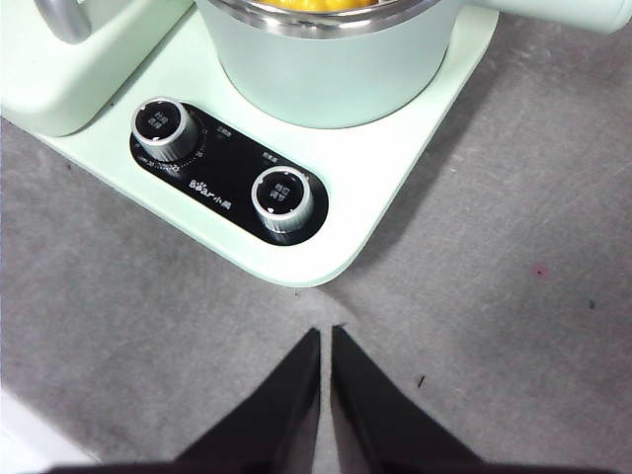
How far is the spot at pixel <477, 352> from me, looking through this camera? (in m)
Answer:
0.286 meters
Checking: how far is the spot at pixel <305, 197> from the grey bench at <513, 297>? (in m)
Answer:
0.158 meters
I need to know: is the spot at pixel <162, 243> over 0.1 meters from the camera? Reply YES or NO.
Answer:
YES
